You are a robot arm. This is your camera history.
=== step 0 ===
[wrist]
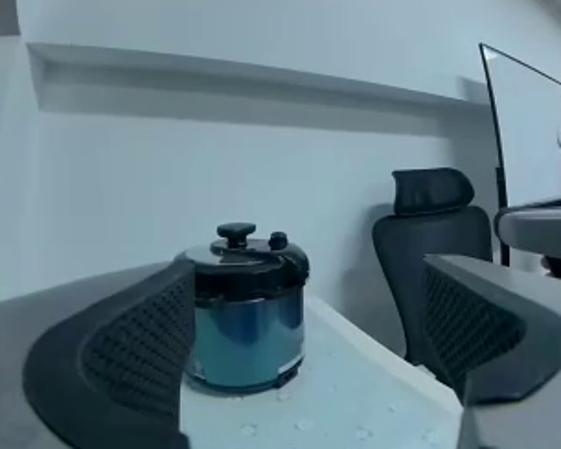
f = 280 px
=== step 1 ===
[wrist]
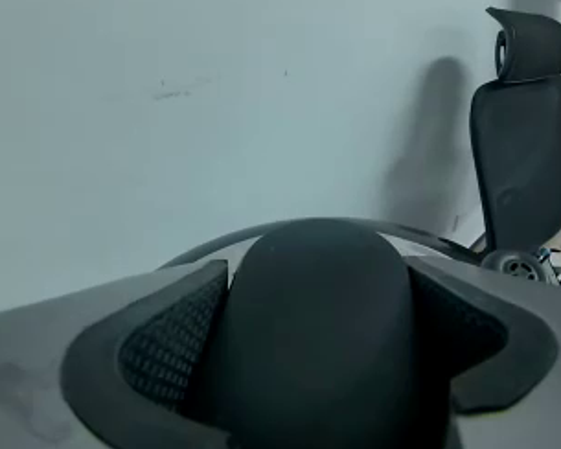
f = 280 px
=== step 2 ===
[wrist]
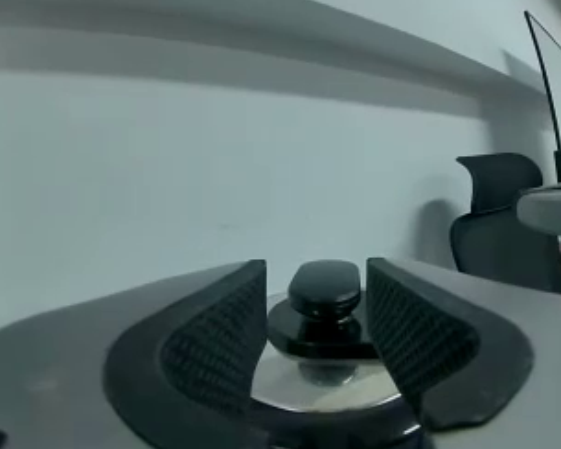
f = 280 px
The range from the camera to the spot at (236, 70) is 52.0 centimetres.
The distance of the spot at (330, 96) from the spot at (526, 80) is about 106.9 centimetres.
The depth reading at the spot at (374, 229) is 70.8 centimetres.
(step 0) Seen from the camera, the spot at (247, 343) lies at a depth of 45.5 centimetres.
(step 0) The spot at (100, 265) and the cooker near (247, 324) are 57.0 centimetres apart.
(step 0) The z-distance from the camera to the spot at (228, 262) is 48.5 centimetres.
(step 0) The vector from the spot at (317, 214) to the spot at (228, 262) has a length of 55.2 centimetres.
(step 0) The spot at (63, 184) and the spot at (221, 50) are 60.1 centimetres apart.
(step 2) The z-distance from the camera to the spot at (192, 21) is 45.8 centimetres.
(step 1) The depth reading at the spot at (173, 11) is 26.0 centimetres.
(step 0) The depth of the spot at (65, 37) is 51.3 centimetres.
